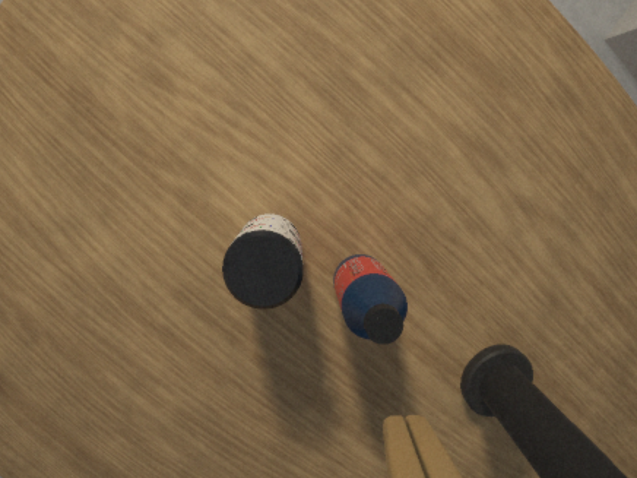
The fingertips would come level with the spot at x=341, y=417 after a forward move of 38.7 cm.
In the gripper's forward direction, the gap from the tips to the bottle measures 26.2 cm.
The side-to-side move that centers the gripper on the can is 6.2 cm to the left.
The approach-axis offset between the TCP and the can is 26.0 cm.
The side offset from the fingertips to the spot at x=273, y=342 works out to 6.7 cm to the left.
